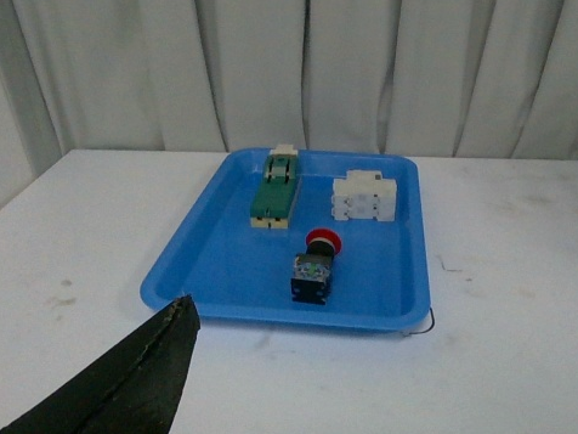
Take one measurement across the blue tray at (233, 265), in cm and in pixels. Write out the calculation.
Real span ≈ 25.7 cm
Edge pixels: (177, 230), (423, 246)
Apparent span = √((423 - 177)² + (246 - 230)²) = 247 px
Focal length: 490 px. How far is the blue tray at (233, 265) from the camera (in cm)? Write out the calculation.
Depth = focal length · real span / apparent span = 490 · 25.7 / 247 = 51.0 cm
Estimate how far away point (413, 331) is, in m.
0.439
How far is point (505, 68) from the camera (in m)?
0.652
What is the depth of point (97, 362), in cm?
7.7
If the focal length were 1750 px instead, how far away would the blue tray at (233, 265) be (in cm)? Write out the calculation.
Depth = focal length · real span / apparent span = 1750 · 25.7 / 247 = 182.1 cm
